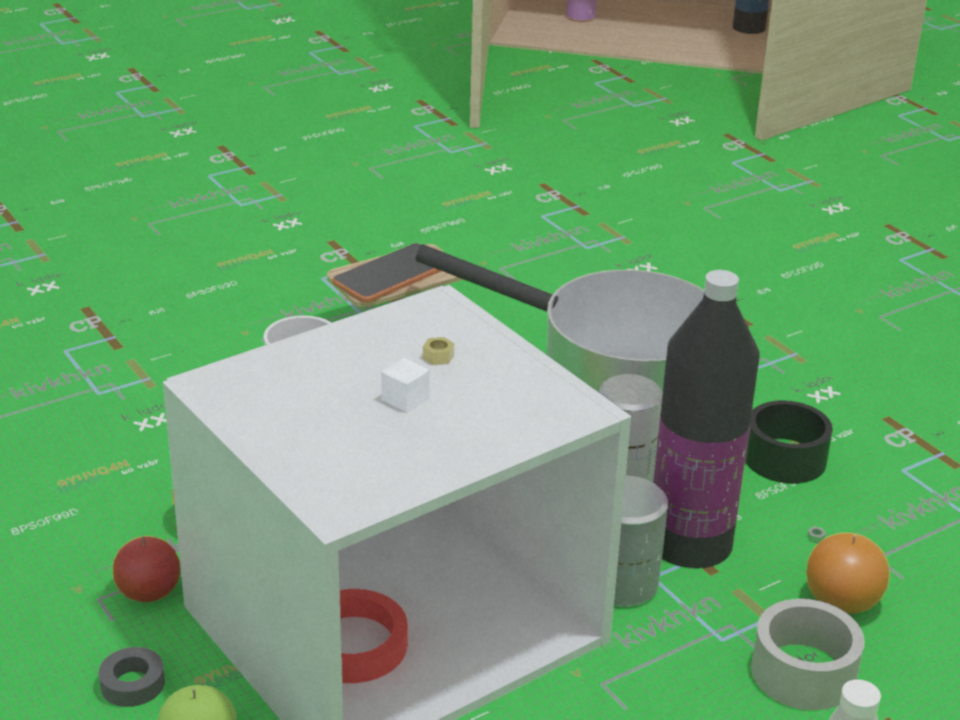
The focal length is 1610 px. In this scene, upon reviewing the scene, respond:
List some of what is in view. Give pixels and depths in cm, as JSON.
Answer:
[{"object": "cube", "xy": [405, 385], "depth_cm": 136.9}, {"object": "nut", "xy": [438, 351], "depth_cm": 144.1}]

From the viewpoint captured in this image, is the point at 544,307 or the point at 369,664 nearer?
the point at 369,664

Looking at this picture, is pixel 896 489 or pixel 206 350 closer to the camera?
pixel 896 489

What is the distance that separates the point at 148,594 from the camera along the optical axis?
1527 mm

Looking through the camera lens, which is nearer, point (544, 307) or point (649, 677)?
point (649, 677)

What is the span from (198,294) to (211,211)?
0.23 m

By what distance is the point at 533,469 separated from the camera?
1.52m

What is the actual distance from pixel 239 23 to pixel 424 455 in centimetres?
170.8

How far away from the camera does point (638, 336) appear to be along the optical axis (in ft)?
6.37

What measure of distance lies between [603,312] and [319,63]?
994 millimetres

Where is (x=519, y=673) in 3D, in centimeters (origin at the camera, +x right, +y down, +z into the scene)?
(3.6, 28.6, 146.9)

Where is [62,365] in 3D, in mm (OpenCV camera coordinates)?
(-494, 7, 1903)

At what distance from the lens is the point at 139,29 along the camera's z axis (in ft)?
9.24

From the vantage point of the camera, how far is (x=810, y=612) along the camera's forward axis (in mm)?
1505

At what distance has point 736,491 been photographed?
1.59 meters

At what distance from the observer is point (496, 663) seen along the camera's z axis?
147.9 centimetres

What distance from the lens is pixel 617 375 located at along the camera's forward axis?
1.69 meters

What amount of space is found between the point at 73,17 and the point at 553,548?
172.9cm
